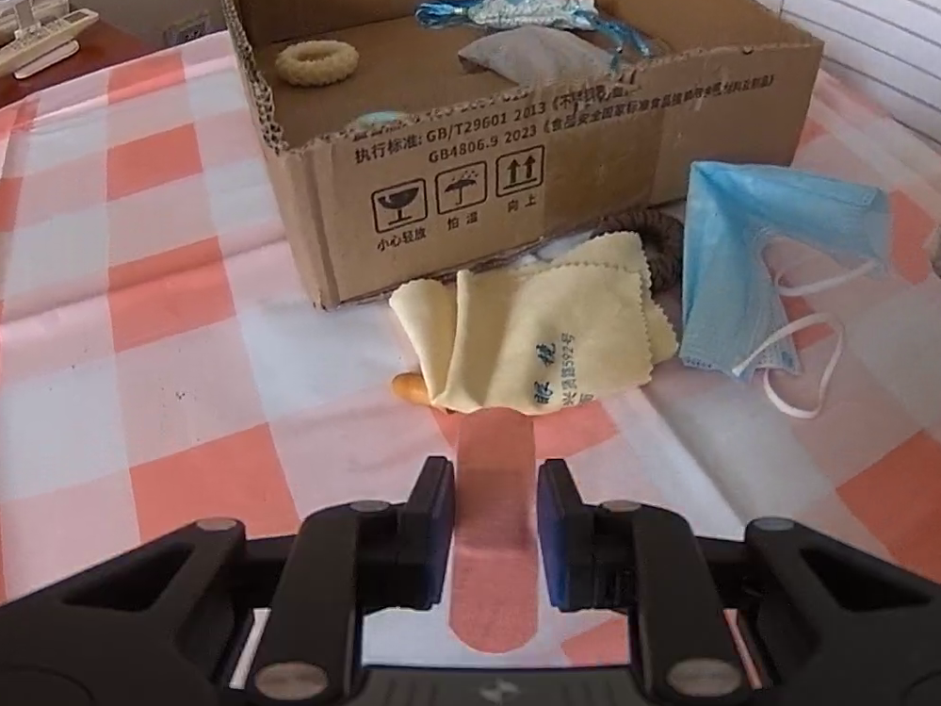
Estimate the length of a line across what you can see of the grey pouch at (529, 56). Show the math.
True size ≈ 7.2 cm
Opposite edges: (472, 65), (599, 47)
Apparent size = √((599 - 472)² + (65 - 47)²) = 128 px
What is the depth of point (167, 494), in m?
0.218
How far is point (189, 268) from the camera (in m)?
0.293
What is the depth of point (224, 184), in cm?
33.7
